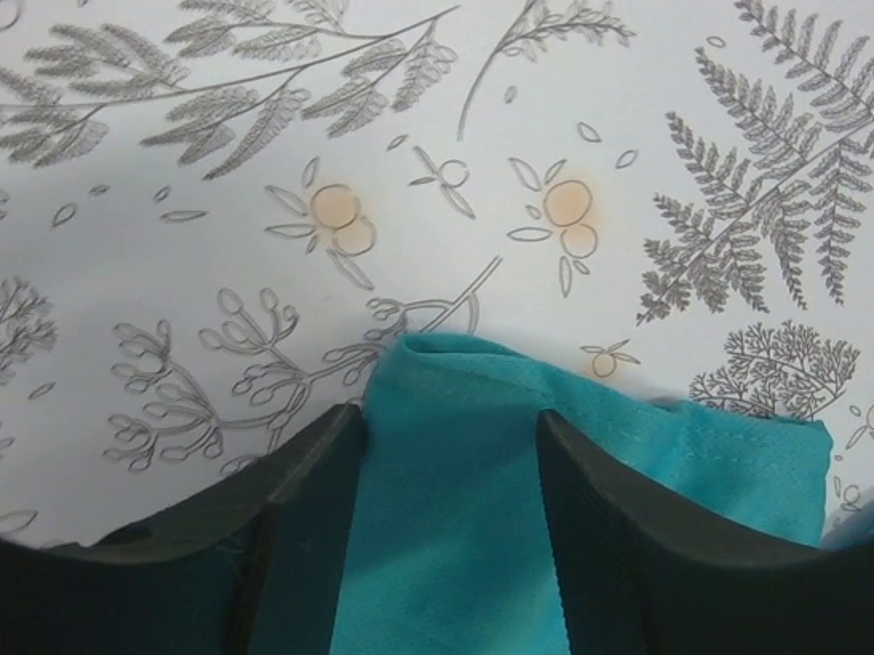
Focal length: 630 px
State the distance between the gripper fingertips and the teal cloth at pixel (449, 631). I'd put it at 5.6 centimetres.
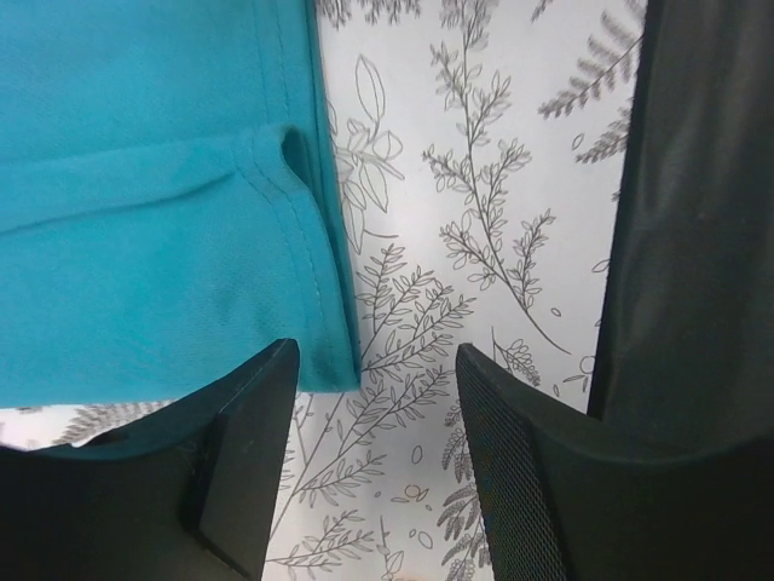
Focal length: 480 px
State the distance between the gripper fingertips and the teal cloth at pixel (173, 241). I'd put it at 8.2 centimetres.
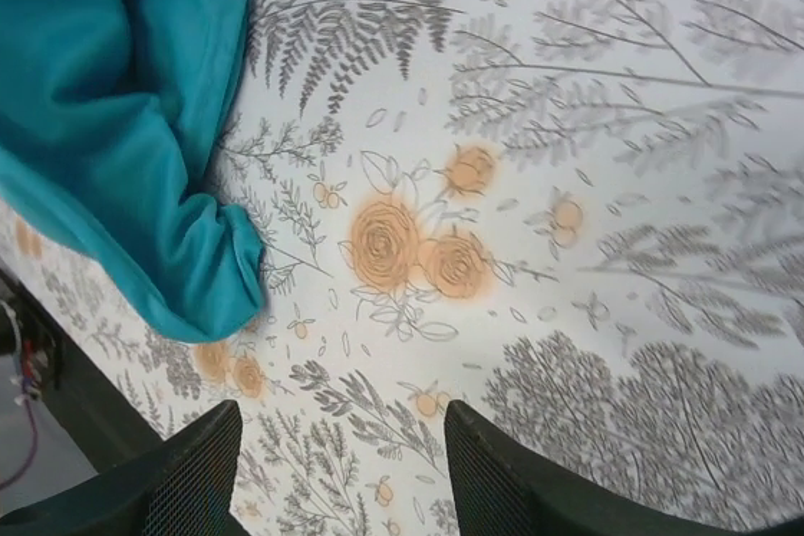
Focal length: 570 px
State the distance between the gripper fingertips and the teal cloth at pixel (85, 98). I'd put it at 27.7 centimetres.
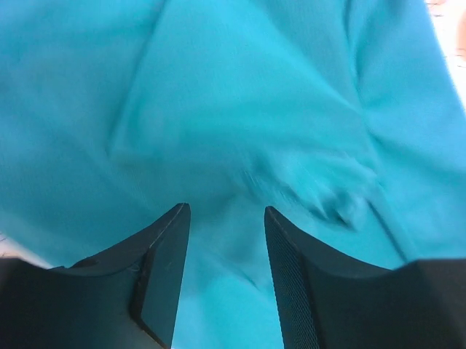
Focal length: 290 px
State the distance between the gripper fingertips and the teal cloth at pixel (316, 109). I'd put it at 7.5 centimetres.
